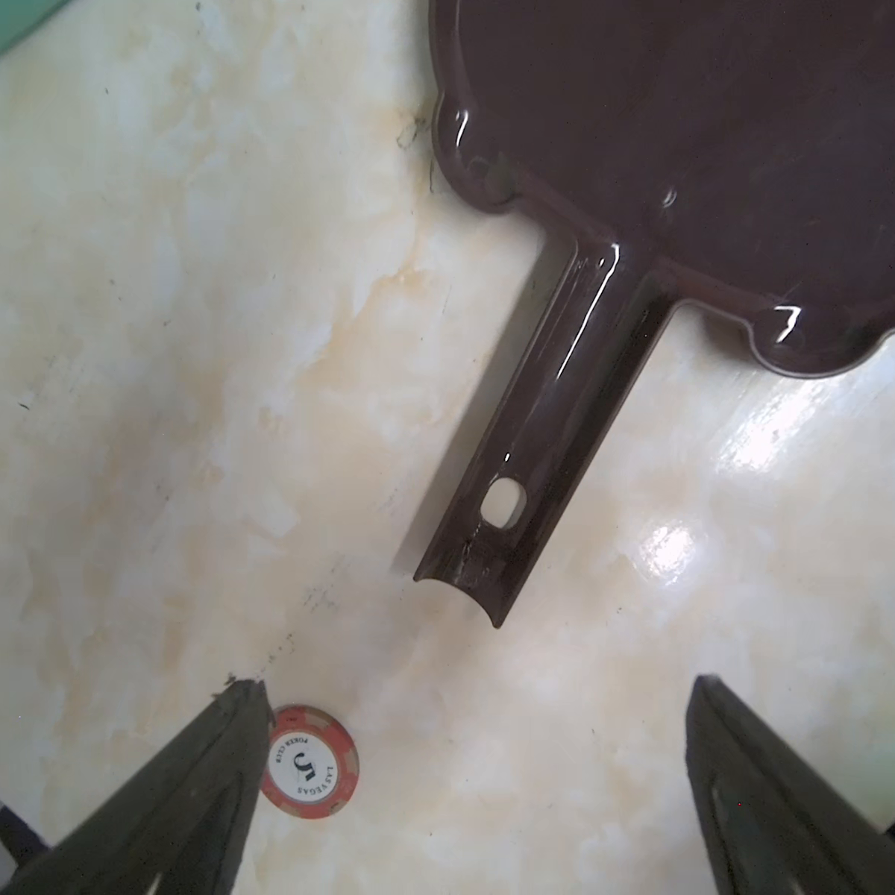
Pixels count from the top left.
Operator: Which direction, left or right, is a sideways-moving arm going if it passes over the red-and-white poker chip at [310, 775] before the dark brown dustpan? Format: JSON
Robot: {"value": "right"}
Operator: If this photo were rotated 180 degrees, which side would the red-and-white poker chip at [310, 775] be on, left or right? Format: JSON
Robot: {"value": "right"}
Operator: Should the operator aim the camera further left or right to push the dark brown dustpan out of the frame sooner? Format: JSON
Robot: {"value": "left"}
